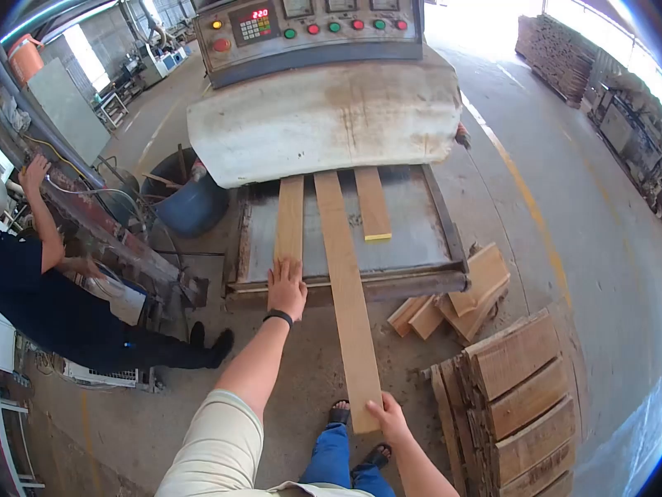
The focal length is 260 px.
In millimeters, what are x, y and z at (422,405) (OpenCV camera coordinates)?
(526, 875, 1174)

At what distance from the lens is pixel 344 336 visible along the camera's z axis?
0.573 m

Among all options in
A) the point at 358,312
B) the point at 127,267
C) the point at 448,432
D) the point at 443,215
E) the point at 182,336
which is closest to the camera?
the point at 358,312

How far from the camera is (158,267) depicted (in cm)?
122.1

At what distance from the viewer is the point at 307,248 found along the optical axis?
0.735m

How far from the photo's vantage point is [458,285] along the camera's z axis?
64.1 centimetres

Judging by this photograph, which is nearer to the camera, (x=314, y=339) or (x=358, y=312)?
(x=358, y=312)

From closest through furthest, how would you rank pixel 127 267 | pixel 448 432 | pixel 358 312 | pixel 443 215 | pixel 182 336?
1. pixel 358 312
2. pixel 443 215
3. pixel 448 432
4. pixel 182 336
5. pixel 127 267

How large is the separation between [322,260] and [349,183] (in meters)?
0.272

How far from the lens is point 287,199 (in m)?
0.788

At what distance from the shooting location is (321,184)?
79.4cm

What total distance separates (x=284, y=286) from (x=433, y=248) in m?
0.418

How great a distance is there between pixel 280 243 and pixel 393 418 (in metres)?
0.537

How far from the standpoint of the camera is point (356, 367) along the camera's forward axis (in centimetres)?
53.7

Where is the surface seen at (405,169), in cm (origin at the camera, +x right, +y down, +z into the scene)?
(25.7, -27.1, 81.9)

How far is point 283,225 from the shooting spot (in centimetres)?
74.3

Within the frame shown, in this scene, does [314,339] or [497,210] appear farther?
[497,210]

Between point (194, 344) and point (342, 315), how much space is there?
1263mm

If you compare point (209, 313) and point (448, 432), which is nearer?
point (448, 432)

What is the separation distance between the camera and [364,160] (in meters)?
0.725

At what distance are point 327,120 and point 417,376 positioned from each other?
131.9 cm

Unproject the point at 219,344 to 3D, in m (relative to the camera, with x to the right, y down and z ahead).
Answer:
(-0.674, 0.579, 1.361)

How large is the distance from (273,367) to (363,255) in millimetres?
380
